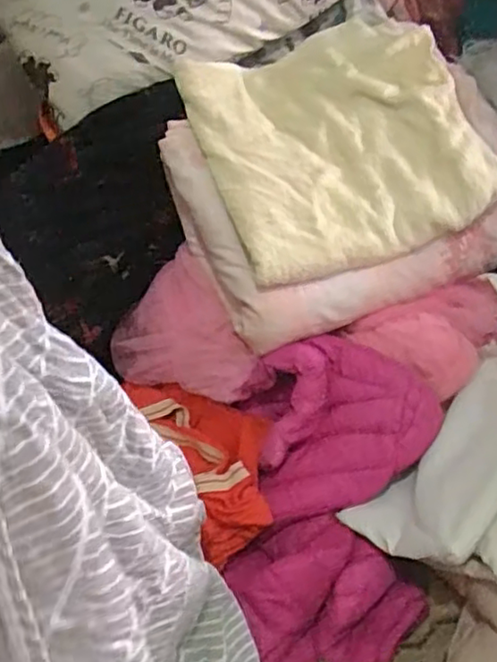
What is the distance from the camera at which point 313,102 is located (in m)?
0.81

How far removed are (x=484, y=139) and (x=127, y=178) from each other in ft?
1.49

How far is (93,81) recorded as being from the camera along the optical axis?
85.6 cm

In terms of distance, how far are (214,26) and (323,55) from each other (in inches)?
6.00

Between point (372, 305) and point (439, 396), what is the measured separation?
132mm

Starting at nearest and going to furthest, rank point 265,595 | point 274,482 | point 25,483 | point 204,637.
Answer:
point 25,483 < point 204,637 < point 265,595 < point 274,482

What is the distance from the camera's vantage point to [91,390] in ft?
1.31

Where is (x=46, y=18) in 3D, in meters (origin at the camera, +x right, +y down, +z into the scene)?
(-0.268, -0.414, 0.860)

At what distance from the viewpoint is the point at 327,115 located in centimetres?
80.8

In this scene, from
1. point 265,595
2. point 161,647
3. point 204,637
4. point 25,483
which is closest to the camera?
point 25,483

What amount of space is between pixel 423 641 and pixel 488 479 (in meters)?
0.22

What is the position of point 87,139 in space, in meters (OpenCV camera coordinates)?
(-0.216, -0.256, 0.873)

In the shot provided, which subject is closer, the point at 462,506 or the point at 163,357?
the point at 462,506

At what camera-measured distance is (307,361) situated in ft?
2.49

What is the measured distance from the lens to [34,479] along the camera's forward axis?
282 mm

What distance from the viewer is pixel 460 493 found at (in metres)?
0.65

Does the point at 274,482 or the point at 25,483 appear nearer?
the point at 25,483

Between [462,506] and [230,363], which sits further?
[230,363]

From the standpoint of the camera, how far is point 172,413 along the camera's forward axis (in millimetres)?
829

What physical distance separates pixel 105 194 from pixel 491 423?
0.54 metres

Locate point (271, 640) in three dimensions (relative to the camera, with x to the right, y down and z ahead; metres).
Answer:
(0.023, 0.311, 0.670)

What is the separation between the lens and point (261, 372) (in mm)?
775

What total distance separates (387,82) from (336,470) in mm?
480
